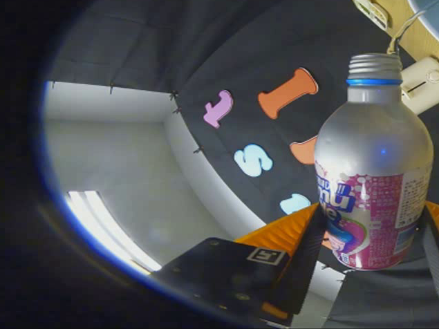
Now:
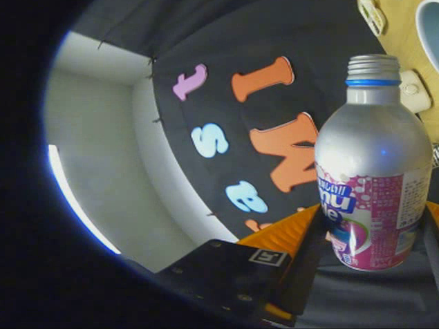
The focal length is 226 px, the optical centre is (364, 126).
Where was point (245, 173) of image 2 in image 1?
[295, 186]
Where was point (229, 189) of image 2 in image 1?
[283, 204]
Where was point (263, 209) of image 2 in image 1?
hidden
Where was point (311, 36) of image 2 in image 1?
[324, 42]
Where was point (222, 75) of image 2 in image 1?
[247, 97]
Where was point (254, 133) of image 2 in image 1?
[294, 146]
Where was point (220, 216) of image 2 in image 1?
hidden
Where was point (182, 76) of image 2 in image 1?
[208, 104]
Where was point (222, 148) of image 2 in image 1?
[267, 165]
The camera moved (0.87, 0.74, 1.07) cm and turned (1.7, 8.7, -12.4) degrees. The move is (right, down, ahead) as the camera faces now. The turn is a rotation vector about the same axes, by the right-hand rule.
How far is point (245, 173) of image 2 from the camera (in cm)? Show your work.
Match in image 1: (295, 186)
Lens distortion: too large to triangulate
Depth by eye ≈ 88.1 cm
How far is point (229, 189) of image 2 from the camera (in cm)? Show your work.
Match in image 1: (283, 204)
Lens distortion: too large to triangulate
Depth by eye ≈ 89.5 cm
